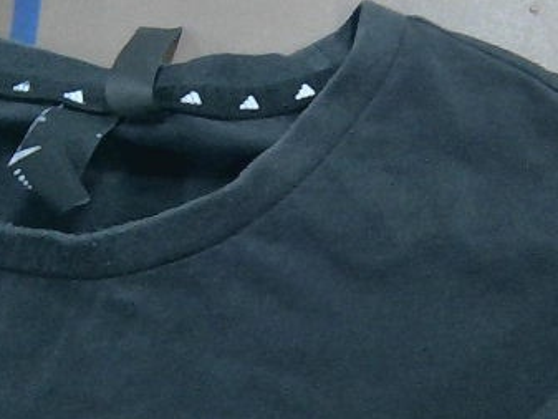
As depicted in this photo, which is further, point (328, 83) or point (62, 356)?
point (328, 83)

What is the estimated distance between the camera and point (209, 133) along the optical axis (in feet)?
0.838

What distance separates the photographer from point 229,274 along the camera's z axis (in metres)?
0.242

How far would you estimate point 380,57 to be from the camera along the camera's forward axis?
0.263 metres

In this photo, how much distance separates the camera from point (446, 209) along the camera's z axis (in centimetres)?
24.9

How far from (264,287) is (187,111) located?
63 mm

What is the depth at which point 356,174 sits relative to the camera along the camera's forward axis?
25.3cm

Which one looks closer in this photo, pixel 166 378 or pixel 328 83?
pixel 166 378

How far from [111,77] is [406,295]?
0.389 ft

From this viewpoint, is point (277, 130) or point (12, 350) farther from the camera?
point (277, 130)

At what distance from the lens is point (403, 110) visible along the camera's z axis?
0.849 feet

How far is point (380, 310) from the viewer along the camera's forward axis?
235 mm

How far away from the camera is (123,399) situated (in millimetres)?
227

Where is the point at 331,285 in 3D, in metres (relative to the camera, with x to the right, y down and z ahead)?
(0.017, 0.024, 0.240)

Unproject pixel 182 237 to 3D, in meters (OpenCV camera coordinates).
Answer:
(-0.031, 0.009, 0.244)

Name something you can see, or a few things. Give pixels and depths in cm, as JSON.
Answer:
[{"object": "collar", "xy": [81, 237], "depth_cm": 23.9}]

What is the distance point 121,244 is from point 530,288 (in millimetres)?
128

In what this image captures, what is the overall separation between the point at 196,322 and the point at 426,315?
0.071 m
